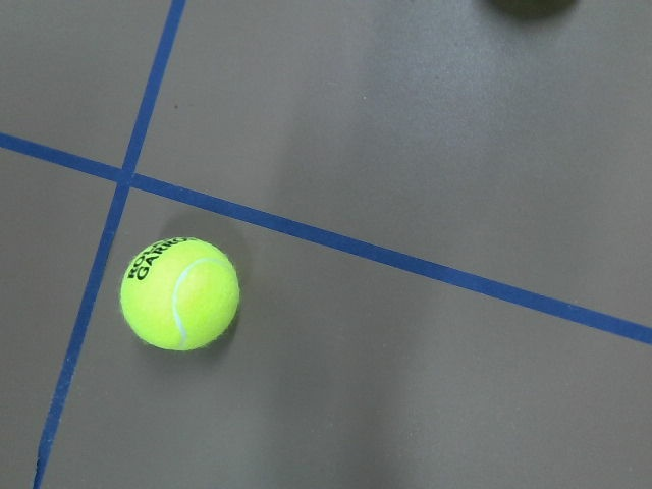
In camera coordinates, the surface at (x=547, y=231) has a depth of thirty centimetres.
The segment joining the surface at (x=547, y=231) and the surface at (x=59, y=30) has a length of thirty-seven centimetres.
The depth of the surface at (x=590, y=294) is thirty centimetres.
